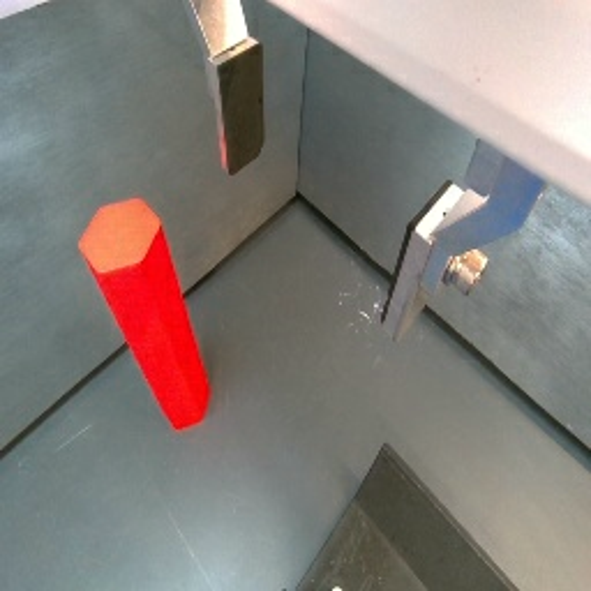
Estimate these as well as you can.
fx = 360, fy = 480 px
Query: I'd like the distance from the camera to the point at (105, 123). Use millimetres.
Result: 306 millimetres
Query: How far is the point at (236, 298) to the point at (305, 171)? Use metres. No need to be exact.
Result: 0.14 metres
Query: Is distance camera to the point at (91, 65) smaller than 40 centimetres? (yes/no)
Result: Yes
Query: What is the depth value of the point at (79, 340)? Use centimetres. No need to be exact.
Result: 30 centimetres
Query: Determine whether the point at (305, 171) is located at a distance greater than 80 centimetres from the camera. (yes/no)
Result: No
